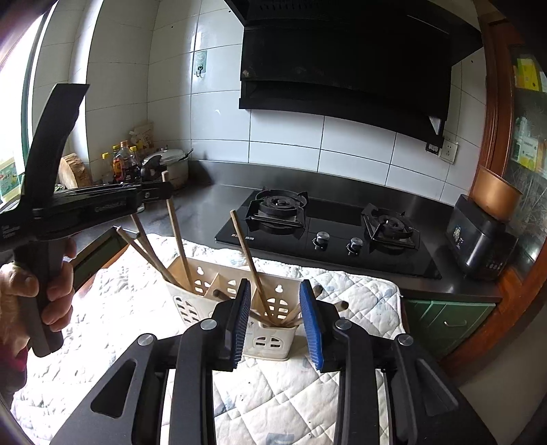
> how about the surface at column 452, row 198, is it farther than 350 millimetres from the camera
yes
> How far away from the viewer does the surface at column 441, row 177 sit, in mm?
about 758 millimetres
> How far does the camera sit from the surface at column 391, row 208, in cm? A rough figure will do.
about 89 centimetres
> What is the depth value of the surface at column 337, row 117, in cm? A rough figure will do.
about 72 centimetres
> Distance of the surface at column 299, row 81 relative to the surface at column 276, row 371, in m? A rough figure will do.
about 0.90 metres
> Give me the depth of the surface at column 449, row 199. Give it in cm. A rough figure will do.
about 79 centimetres
